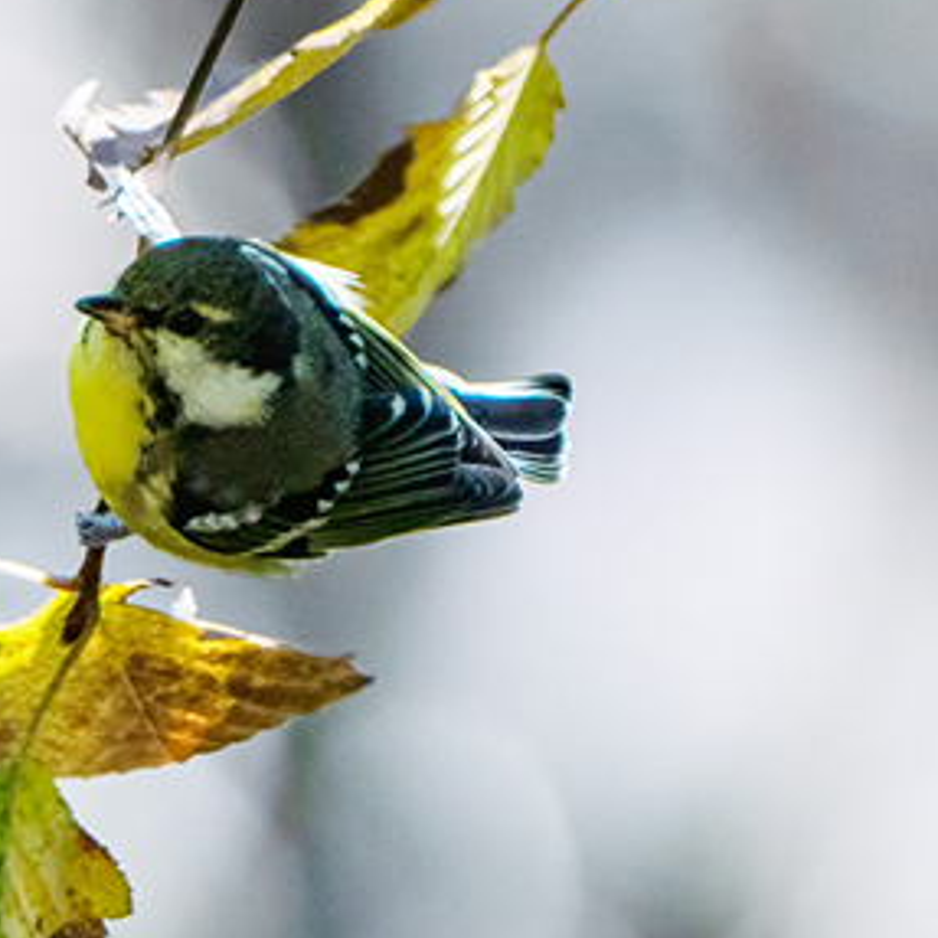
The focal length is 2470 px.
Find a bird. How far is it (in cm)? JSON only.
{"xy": [285, 413], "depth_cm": 48.7}
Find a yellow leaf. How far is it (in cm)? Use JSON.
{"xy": [132, 691], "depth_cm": 36.9}
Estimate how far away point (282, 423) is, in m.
0.488
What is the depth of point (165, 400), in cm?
48.2
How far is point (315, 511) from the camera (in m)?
0.487
